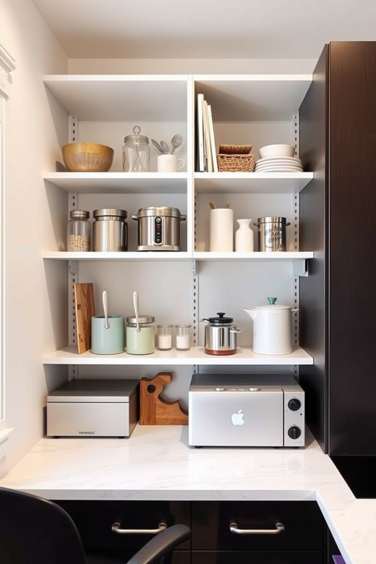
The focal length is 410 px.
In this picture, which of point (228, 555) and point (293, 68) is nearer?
point (228, 555)

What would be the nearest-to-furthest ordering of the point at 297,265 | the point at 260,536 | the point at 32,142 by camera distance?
the point at 260,536, the point at 32,142, the point at 297,265

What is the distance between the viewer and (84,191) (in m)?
1.83

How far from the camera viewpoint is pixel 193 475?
1312mm

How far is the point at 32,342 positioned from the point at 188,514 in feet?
2.58

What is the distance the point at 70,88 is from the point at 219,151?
0.64 m

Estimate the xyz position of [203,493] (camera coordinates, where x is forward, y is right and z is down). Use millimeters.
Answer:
(1217, 47, 627)

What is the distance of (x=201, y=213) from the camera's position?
6.22ft

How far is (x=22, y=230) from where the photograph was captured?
4.60ft

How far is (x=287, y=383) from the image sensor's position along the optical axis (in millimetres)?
1614

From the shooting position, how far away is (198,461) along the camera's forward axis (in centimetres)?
141

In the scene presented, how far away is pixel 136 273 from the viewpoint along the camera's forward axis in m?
1.90

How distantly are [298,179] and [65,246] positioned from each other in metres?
1.04

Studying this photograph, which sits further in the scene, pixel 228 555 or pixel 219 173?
pixel 219 173

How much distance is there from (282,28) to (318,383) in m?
1.40

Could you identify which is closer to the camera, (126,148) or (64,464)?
(64,464)

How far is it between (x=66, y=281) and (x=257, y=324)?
88 centimetres

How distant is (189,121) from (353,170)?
24.5 inches

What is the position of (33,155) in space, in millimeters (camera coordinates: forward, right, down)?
(1491, -563, -461)

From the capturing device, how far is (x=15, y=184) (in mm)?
1345

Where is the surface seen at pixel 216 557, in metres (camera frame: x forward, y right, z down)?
(1.26, 0.09, 0.85)

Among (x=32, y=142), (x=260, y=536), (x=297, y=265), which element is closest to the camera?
(x=260, y=536)

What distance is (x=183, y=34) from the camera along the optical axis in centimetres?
168
